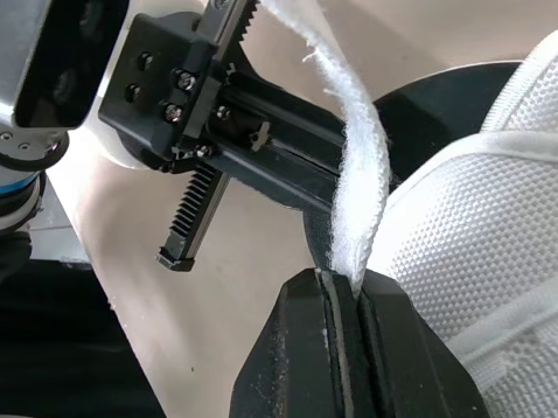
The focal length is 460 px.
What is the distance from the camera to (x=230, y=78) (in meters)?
0.145

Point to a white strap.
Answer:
(355, 179)

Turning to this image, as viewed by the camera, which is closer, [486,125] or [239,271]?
[486,125]

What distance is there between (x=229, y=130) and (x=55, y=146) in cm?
12.2

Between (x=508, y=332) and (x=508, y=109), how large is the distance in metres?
0.054

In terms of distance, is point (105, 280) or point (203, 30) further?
point (105, 280)

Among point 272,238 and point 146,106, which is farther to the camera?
point 272,238

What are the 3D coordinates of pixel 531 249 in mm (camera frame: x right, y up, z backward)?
(51, -8, -91)

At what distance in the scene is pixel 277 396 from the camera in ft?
0.191

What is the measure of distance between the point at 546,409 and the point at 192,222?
0.418 feet

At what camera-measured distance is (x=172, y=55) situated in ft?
0.444

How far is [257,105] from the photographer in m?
0.143

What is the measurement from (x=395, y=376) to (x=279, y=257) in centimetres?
15.0

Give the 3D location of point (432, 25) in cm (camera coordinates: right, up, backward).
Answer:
(5.4, 6.5, -16.4)

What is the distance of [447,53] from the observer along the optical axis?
0.522ft

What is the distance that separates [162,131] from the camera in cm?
13.7

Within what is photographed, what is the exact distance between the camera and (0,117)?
107 millimetres

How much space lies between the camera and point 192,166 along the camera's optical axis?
0.551 feet
